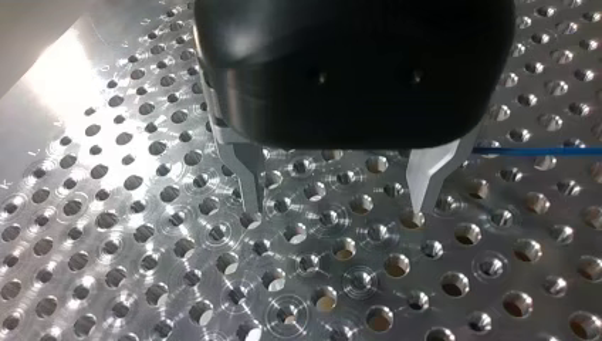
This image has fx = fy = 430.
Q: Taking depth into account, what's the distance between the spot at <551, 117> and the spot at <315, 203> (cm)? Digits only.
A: 10.3
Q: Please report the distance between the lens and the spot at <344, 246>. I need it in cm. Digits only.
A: 16.2
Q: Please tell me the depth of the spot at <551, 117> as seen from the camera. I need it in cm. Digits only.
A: 17.8
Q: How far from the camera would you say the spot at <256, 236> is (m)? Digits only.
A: 0.170
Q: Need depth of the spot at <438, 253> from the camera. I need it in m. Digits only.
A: 0.156
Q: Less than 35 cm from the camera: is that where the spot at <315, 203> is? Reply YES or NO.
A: YES
